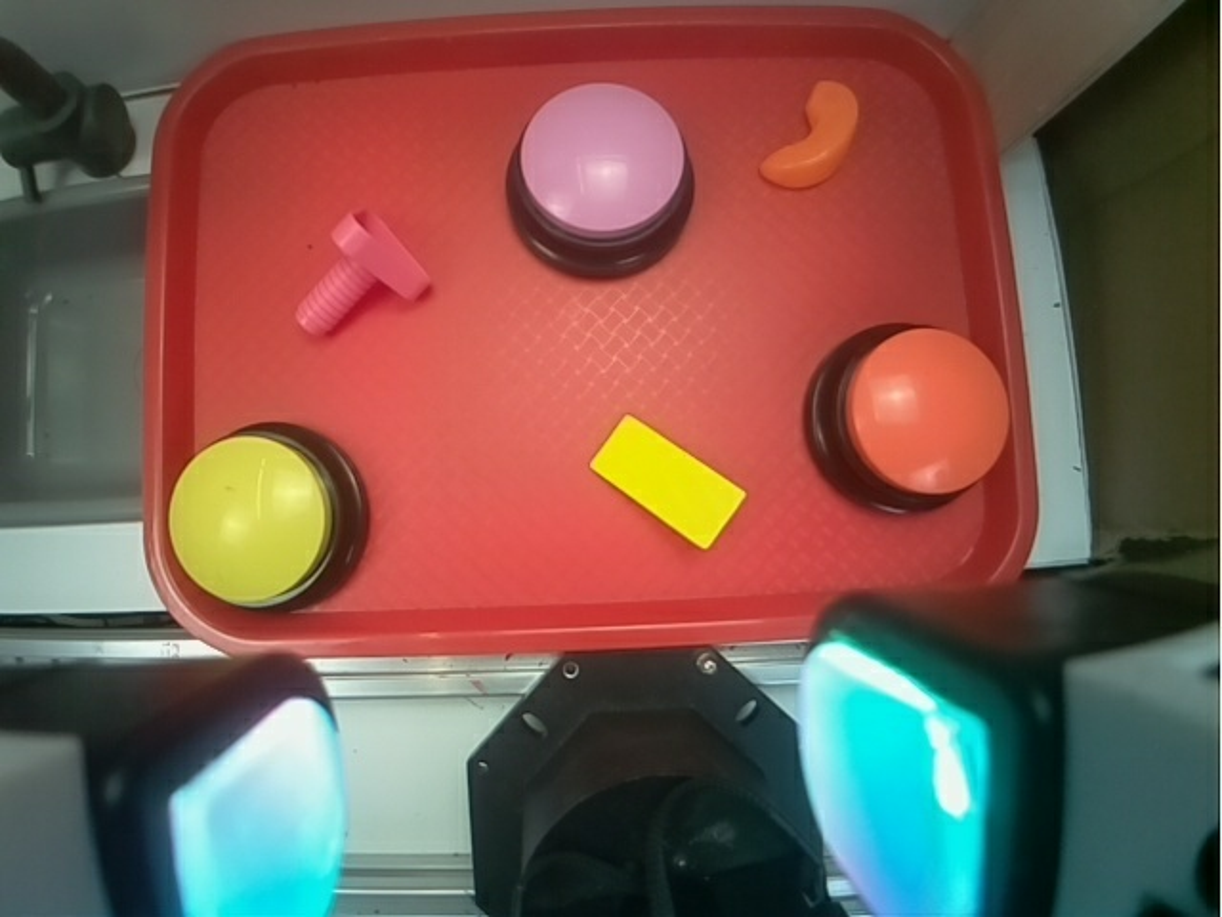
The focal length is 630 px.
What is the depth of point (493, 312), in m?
0.29
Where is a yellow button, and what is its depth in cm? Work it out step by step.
Pixel: (260, 518)
Edge pixels: (213, 592), (287, 445)
Span in pixels = √((287 - 213)² + (592 - 445)²) = 165 px
Physical span ≈ 6.9 cm
Depth = focal length · physical span / span in pixels = 630 · 6.9 / 165 = 26.3 cm
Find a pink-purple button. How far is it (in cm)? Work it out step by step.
Pixel: (602, 170)
Edge pixels: (545, 103), (657, 215)
Span in pixels = √((657 - 545)² + (215 - 103)²) = 158 px
Physical span ≈ 6.9 cm
Depth = focal length · physical span / span in pixels = 630 · 6.9 / 158 = 27.5 cm
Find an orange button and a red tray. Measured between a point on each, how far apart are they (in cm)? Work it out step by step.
Orange button: pixel (921, 409), depth ≈ 25.4 cm
Red tray: pixel (478, 430), depth ≈ 29.1 cm
Difference across the image ≈ 18.7 cm
Depth difference = 29.1 - 25.4 = 3.7 cm
Straight-line distance = √(difference across the image² + depth difference²) = √(18.7² + 3.7²) = 19.1 cm
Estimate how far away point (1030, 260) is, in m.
0.31
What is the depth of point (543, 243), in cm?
28.0
